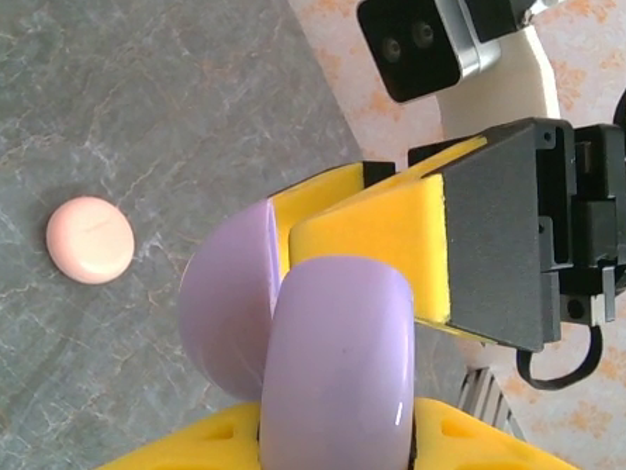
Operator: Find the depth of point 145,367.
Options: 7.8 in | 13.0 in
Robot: 13.0 in
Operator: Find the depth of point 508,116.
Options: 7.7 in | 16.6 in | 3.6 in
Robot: 7.7 in
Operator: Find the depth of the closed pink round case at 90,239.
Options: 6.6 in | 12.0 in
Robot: 12.0 in
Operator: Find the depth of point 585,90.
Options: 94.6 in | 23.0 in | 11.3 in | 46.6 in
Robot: 23.0 in
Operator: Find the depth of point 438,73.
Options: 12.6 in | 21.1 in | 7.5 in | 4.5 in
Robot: 7.5 in
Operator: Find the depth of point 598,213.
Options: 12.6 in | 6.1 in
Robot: 6.1 in
